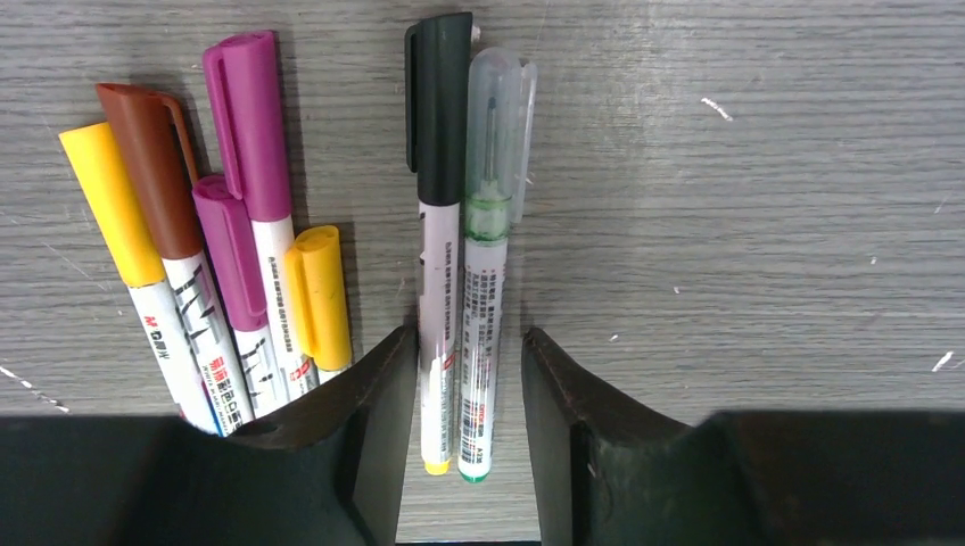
How far in the gripper's pointing direction does the dark pen cap at x=440, y=34 lie beyond the fingertips?
approximately 2.2 centimetres
